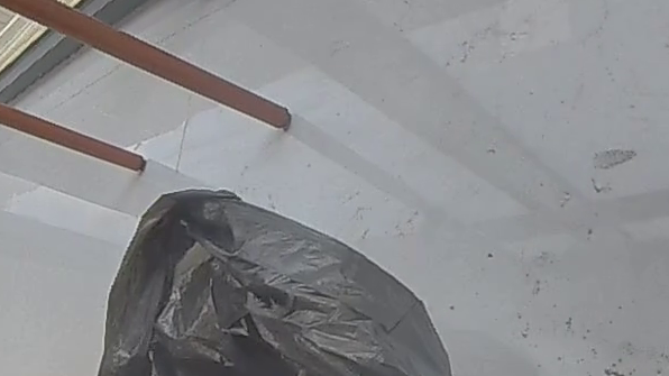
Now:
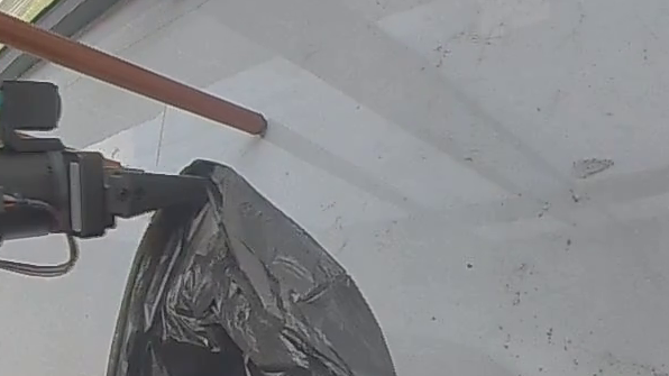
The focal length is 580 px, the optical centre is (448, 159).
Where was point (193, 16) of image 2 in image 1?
[220, 16]
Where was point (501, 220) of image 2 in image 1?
[522, 210]
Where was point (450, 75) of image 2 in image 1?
[475, 69]
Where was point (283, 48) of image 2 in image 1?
[309, 44]
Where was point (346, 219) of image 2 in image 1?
[367, 209]
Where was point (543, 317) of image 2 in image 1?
[563, 306]
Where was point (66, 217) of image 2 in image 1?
moved
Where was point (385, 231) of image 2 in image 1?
[406, 221]
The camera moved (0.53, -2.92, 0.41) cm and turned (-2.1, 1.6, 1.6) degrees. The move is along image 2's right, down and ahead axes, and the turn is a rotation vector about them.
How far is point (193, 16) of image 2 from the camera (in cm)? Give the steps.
In image 1: (220, 16)
Lens distortion: too large to triangulate
Depth: about 88.8 cm
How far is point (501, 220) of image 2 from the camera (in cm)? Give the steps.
In image 1: (522, 210)
Lens distortion: small
With the camera's turn undone = (522, 210) rotated by (2.1, -1.6, -1.6) degrees = (507, 187)
Parallax in y = 187 - 220 = -33 px
Pixels from centre = 187 - 159 = 28 px
Depth = (focal length * move down - pixels from centre * move ahead) / parallax = (580 * (-2.92) - 28 * 0.41) / (-33) = (-1693.6 - 11.48) / (-33) = -1705.08 / (-33) = 51.7 cm
